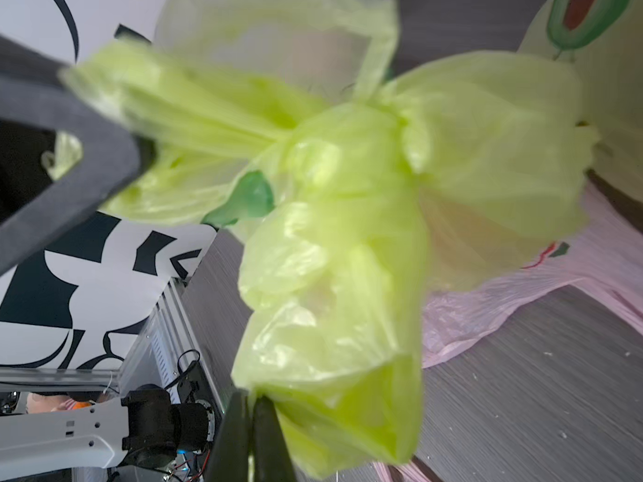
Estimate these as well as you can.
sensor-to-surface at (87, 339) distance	62.0 cm
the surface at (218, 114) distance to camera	5.9 cm
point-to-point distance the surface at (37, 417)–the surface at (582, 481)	50.8 cm
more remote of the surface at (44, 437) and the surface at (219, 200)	the surface at (44, 437)
